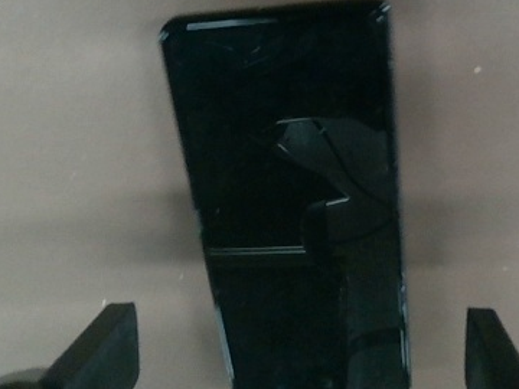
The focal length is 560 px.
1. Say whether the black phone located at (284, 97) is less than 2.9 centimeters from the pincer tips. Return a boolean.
false
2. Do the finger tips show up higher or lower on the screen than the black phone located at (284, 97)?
lower
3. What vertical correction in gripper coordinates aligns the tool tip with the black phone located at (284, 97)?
6.4 centimeters up
